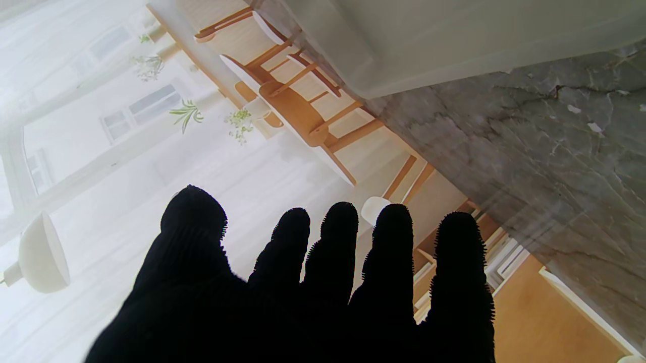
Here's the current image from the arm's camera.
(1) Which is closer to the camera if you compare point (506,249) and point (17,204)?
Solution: Point (506,249).
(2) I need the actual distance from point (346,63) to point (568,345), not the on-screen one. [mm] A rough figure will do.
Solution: 447 millimetres.
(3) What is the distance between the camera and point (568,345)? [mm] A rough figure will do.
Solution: 342 millimetres.
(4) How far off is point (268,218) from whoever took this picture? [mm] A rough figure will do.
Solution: 420 millimetres.
